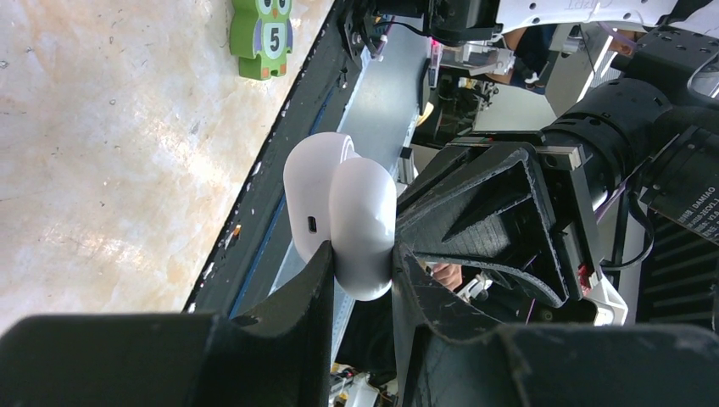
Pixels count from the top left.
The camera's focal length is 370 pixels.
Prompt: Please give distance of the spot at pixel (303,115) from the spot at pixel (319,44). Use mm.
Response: The distance is about 72 mm.

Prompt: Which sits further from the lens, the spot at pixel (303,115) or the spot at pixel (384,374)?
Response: The spot at pixel (384,374) is further.

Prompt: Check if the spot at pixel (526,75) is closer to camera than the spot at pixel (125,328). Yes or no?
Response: no

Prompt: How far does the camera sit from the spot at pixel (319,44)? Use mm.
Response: Maybe 366 mm.

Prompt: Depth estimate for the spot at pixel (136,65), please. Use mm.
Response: Close to 187 mm.

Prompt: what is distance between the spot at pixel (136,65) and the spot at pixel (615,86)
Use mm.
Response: roughly 287 mm

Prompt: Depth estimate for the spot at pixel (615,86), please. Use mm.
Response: It's roughly 238 mm from the lens.

